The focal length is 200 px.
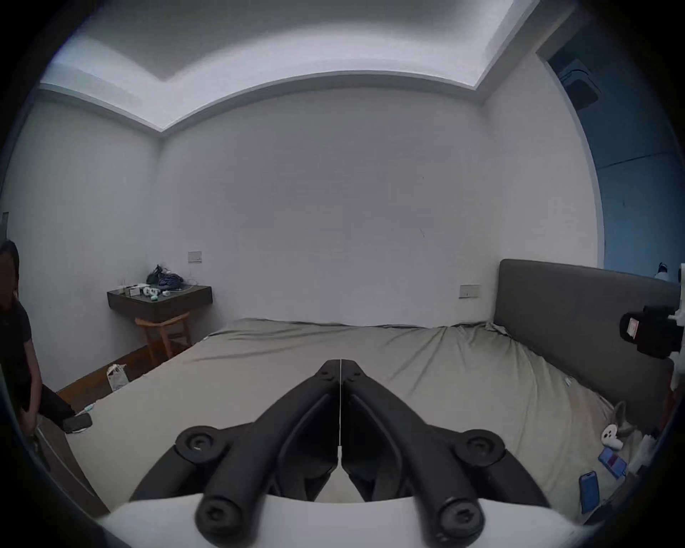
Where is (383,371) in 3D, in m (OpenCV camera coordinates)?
(0.177, 0.424, 0.810)

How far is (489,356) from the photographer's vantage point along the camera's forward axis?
0.825 m

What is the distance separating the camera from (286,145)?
1272 mm

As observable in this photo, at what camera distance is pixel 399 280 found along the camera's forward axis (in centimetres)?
132.0

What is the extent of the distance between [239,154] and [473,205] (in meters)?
1.832

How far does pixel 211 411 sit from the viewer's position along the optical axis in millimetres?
490

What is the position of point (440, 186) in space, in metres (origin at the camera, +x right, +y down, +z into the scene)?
(0.674, -0.608, 1.215)

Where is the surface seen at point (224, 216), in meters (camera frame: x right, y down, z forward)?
(-0.928, -0.455, 1.379)

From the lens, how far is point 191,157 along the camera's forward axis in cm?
133.8

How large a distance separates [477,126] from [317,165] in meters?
1.343

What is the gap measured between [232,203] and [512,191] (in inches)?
82.26

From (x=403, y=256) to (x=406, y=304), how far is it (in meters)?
0.330

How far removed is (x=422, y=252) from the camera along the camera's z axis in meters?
1.284

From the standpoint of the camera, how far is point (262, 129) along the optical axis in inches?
49.85

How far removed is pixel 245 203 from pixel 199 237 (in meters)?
0.534

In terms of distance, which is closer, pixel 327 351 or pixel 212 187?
pixel 327 351

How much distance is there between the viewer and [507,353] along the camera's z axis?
0.816 metres

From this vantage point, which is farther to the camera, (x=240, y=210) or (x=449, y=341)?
(x=240, y=210)

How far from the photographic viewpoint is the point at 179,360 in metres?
0.740

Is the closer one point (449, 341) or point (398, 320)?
point (449, 341)

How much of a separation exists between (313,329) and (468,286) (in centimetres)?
113.5
